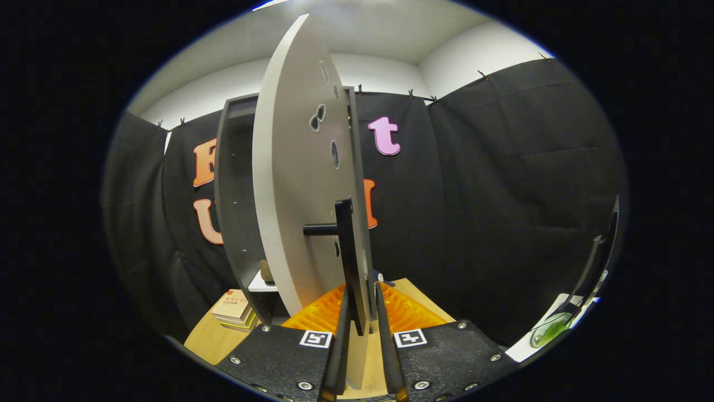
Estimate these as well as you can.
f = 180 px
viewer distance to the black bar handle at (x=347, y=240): 114mm.
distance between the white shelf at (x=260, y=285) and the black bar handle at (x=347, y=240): 428mm.
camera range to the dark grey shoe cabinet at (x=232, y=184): 408mm.
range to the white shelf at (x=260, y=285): 387mm.
